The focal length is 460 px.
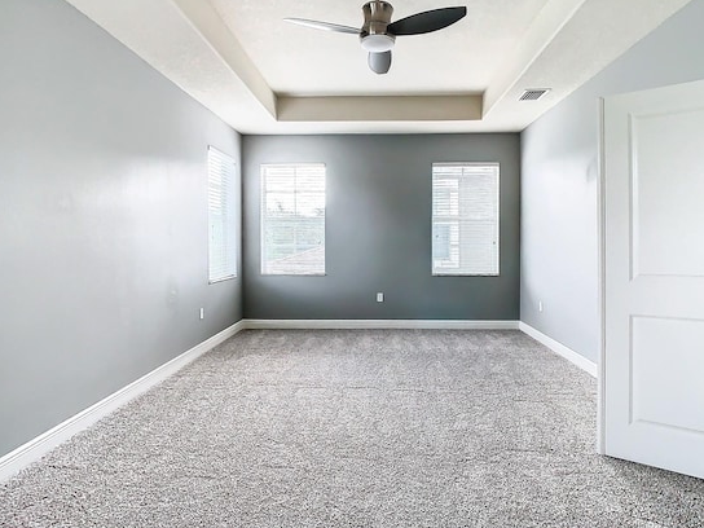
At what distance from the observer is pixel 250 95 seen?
14.5ft

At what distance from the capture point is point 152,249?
3.78m

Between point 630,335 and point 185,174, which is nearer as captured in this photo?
point 630,335

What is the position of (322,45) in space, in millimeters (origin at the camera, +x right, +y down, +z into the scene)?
(-249, -1887, 3929)

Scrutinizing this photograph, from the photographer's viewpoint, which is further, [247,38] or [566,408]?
[247,38]

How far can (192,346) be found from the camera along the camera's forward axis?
4591 mm

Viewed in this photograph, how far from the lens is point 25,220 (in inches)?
95.1

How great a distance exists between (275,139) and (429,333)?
3.29 meters

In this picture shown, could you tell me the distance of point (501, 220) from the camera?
19.9ft

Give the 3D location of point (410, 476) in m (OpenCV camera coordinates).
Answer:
(0.29, 1.03, 2.22)

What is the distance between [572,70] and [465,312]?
3325 millimetres

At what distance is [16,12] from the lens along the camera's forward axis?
2326mm

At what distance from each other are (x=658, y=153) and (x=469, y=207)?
12.8 feet

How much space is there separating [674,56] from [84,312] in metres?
4.07

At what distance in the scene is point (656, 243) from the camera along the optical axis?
2234 mm

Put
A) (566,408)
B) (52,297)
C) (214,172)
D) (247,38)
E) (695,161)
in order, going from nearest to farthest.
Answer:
(695,161) < (52,297) < (566,408) < (247,38) < (214,172)

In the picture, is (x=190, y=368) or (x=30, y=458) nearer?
(x=30, y=458)

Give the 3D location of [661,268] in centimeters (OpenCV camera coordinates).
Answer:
(154, 2, 222)

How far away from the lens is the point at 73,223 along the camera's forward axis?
279 centimetres

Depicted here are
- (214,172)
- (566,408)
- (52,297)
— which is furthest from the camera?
(214,172)

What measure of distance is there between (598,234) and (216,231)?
4144 mm

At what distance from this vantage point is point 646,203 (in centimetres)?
225

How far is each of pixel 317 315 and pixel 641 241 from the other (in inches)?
177
